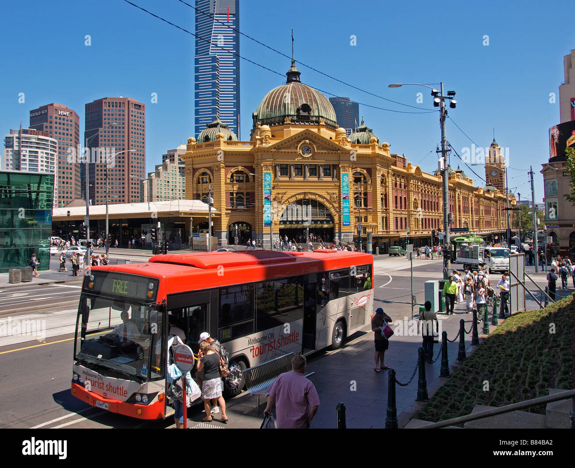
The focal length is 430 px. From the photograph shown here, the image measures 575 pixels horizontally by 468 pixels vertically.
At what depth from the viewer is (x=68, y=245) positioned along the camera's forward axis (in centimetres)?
5303

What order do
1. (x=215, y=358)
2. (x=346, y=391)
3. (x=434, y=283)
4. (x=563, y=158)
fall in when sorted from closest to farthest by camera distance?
1. (x=215, y=358)
2. (x=346, y=391)
3. (x=434, y=283)
4. (x=563, y=158)

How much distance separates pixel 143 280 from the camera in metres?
7.56

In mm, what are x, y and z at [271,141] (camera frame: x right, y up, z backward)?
(-2204, 12562, -58750)

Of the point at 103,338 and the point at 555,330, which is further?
the point at 555,330

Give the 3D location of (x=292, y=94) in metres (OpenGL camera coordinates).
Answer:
(0.71, 21.23, -65.56)

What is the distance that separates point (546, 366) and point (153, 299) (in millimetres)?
7326

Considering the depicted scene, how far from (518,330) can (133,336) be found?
1102cm

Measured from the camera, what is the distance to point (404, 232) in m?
70.9

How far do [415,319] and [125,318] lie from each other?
491 inches

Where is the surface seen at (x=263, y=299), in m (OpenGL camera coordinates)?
(-0.54, -1.47, -9.71)

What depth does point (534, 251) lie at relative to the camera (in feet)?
142

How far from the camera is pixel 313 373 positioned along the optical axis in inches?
372

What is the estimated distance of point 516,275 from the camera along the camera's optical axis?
1627 centimetres

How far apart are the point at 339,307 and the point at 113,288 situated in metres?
6.98

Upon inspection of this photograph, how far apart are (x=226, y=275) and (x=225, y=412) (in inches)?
102

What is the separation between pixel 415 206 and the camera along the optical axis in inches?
3029

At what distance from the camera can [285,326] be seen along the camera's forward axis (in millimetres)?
10344

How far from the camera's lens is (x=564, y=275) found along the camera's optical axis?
24328 mm

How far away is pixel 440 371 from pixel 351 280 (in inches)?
160

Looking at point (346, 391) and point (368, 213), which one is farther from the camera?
point (368, 213)

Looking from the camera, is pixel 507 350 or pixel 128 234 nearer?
pixel 507 350
